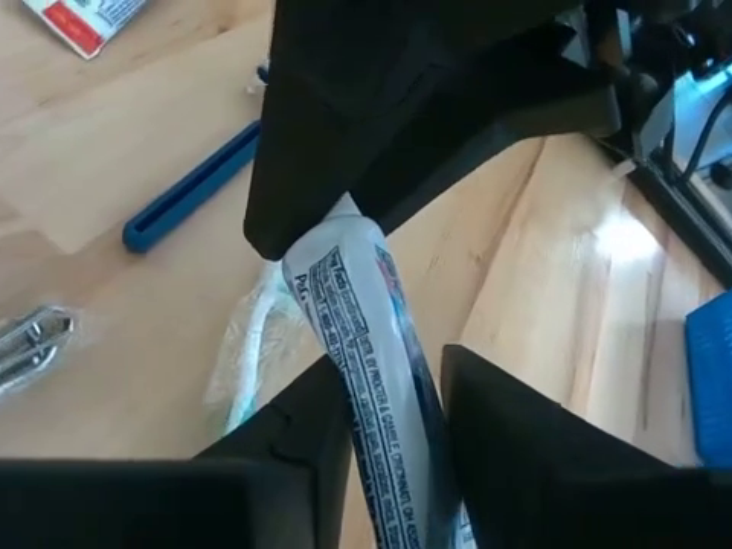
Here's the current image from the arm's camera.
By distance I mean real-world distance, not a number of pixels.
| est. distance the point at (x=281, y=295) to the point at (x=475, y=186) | 16.8 cm |
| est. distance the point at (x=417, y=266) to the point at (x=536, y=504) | 19.1 cm |
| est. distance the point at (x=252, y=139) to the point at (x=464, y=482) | 17.1 cm |
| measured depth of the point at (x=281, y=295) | 19.4 cm |
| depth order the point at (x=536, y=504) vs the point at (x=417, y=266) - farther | the point at (x=417, y=266) |
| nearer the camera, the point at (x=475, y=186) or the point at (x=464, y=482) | the point at (x=464, y=482) |
